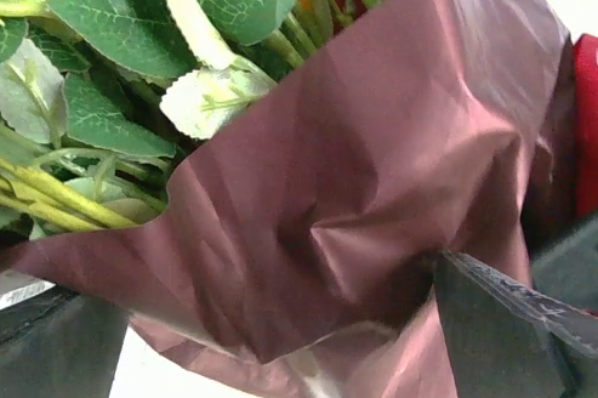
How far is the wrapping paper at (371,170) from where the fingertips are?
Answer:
0.04 m in a straight line.
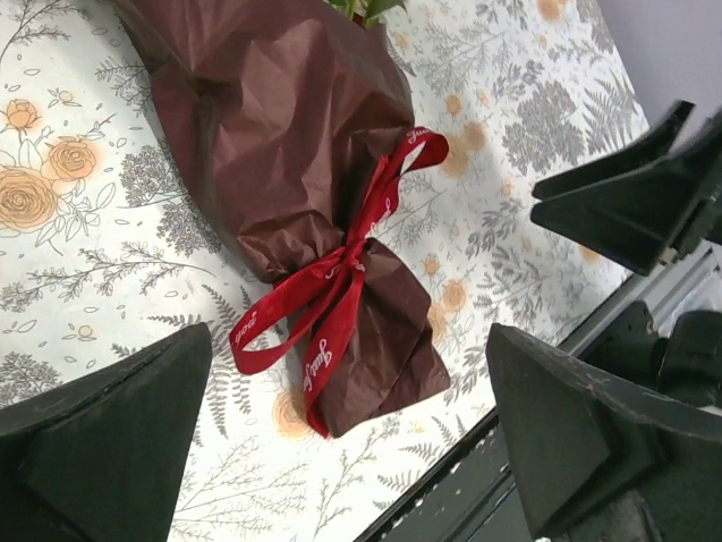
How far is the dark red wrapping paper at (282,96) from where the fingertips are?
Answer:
0.22 m in a straight line.
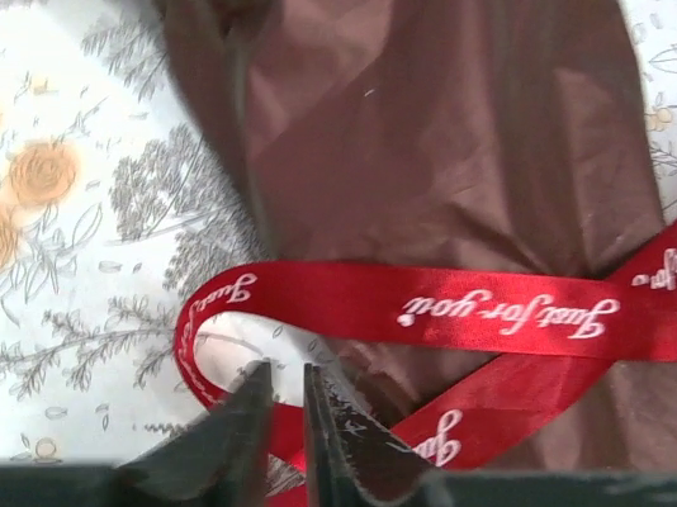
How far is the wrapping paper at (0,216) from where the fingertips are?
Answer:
0.16 m in a straight line.
